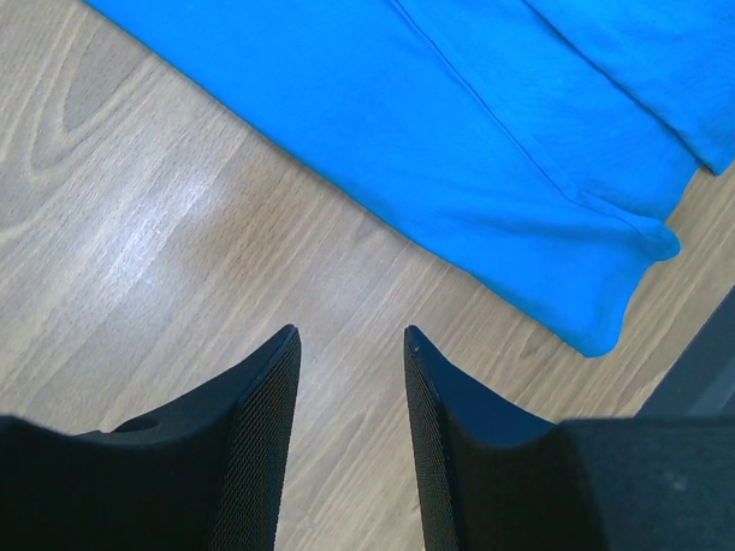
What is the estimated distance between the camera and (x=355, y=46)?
0.242m

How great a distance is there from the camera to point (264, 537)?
97mm

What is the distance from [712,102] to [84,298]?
0.390 m

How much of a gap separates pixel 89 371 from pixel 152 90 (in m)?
0.144

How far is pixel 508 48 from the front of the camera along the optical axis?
26.3cm

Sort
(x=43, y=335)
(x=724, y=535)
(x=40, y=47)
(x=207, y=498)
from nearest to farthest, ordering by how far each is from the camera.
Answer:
(x=724, y=535), (x=207, y=498), (x=40, y=47), (x=43, y=335)

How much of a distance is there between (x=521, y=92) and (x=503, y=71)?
0.016 metres

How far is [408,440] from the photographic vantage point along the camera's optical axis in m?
0.297

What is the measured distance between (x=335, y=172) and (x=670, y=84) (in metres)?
0.220

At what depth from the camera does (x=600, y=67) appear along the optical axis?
278 millimetres

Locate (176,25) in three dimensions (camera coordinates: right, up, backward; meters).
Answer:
(-0.089, 0.117, -0.219)

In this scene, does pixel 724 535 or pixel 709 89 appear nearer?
pixel 724 535

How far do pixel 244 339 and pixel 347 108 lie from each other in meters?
0.135

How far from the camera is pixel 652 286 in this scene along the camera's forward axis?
32.3cm

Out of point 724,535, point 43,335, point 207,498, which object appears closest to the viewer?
point 724,535

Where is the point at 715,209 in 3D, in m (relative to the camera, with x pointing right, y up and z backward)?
(0.242, 0.046, -0.324)

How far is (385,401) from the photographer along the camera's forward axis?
0.943 feet

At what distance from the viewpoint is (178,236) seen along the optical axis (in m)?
0.239

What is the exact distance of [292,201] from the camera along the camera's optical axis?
0.819 feet

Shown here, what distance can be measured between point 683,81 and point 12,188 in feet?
1.244

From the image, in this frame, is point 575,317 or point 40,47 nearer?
point 40,47

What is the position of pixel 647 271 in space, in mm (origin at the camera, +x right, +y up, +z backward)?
(192, 3, -319)

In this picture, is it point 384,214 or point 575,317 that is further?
point 575,317
